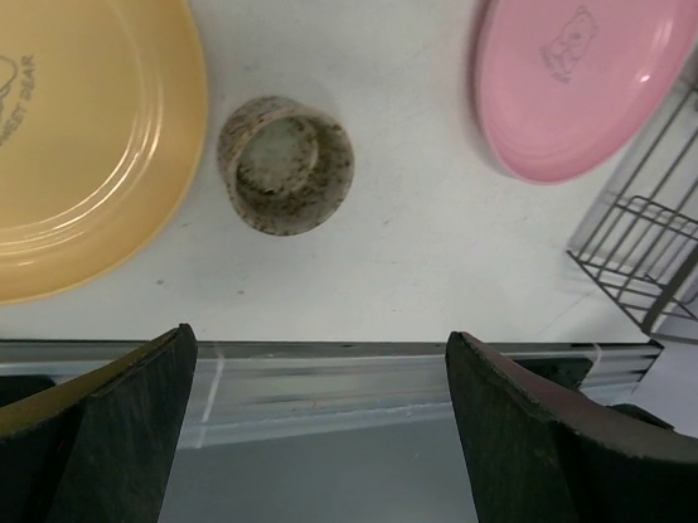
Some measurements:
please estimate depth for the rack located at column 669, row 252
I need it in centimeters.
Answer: 59.1 centimeters
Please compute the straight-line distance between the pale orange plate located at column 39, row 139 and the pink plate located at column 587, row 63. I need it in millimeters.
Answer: 368 millimeters
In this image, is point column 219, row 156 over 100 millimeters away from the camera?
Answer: yes
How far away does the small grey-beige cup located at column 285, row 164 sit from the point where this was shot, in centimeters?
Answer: 29.6 centimeters
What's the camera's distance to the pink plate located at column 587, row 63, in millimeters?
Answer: 376 millimeters
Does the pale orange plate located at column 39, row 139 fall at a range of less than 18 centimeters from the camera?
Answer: no
